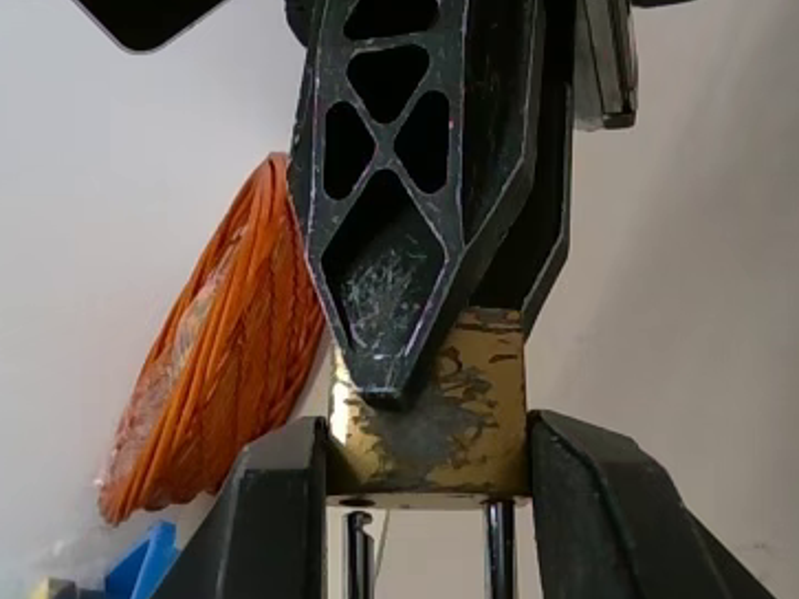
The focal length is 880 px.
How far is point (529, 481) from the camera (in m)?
0.10
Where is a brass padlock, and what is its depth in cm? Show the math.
Position in the image: (423, 448)
Opposite edges: (333, 412), (524, 408)
Size in pixels = √((524 - 333)² + (412 - 408)²) = 191 px
Real size ≈ 2.1 cm
Depth = focal length × real size / size in pixels = 880 × 2.1 / 191 = 9.7 cm
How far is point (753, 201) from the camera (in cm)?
22.0
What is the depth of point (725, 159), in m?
0.24
